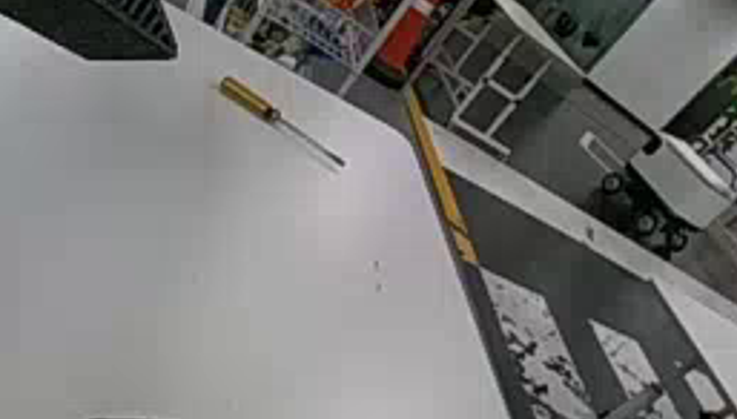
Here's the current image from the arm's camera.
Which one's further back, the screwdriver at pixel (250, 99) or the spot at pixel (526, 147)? The spot at pixel (526, 147)
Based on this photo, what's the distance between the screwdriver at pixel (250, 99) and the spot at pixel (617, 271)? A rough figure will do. Approx. 3.4 m
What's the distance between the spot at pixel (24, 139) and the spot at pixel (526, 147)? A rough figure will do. Approx. 4.3 m
